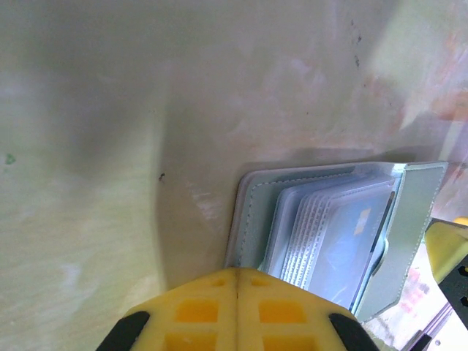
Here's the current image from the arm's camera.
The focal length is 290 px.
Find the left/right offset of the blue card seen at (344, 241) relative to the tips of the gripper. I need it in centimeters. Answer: The lateral shift required before the jaws line up with the blue card seen at (344, 241) is 4.0 cm to the right.
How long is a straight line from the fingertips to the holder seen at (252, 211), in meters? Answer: Straight-line range from the fingertips to the holder seen at (252, 211): 0.020 m.
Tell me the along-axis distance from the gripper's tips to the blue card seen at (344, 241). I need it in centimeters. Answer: To be level with the blue card seen at (344, 241), the gripper must still advance 1.4 cm.
